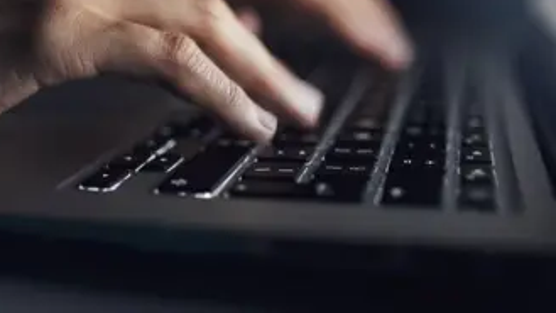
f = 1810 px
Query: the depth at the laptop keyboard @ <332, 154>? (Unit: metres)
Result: I'd estimate 0.449 m.
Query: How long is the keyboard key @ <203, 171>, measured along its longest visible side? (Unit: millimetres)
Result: I'd guess 23 mm.
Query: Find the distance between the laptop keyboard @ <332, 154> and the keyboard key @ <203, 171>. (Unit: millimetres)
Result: 37 mm or so.
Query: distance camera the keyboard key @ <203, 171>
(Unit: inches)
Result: 17.0 in, roughly.
